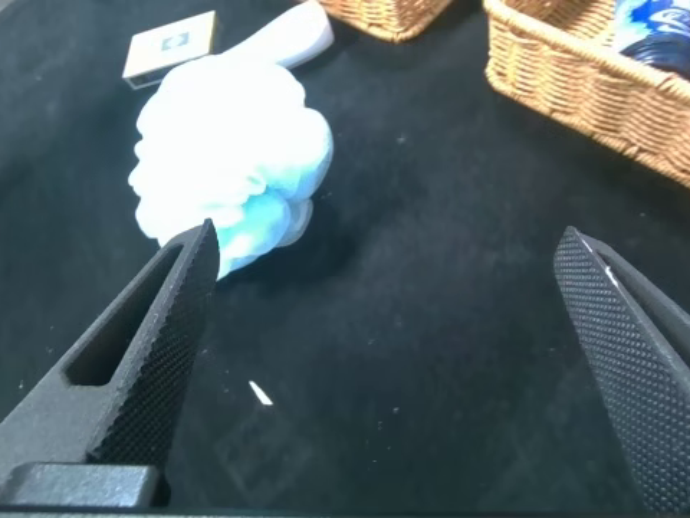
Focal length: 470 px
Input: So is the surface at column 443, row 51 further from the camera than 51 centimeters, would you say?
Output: no
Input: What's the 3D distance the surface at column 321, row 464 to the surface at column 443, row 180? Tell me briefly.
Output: Somewhere around 20.1 centimeters.
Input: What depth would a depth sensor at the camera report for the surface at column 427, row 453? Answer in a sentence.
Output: The camera is 25.5 centimeters from the surface at column 427, row 453.
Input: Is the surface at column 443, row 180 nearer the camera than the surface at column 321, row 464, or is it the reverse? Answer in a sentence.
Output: I'd say the surface at column 321, row 464.
